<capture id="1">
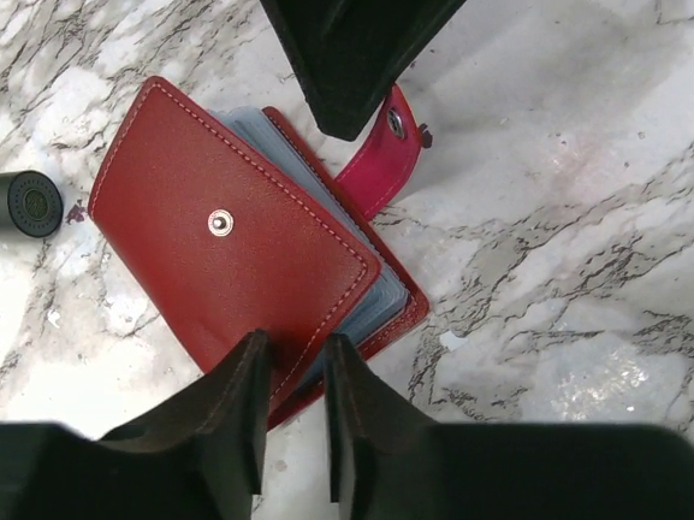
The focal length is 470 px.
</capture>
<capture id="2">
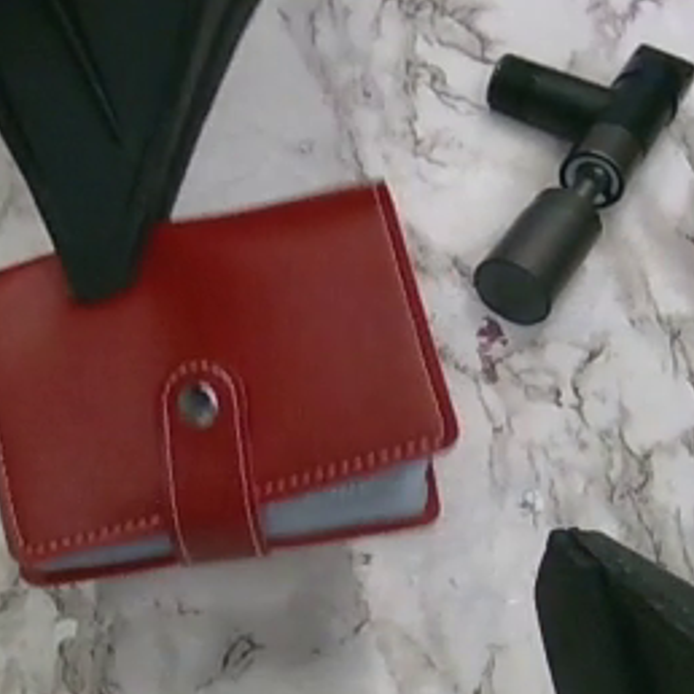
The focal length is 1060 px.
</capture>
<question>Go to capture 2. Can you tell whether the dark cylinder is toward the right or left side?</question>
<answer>Right.</answer>
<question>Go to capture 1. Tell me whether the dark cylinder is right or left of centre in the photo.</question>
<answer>Left.</answer>
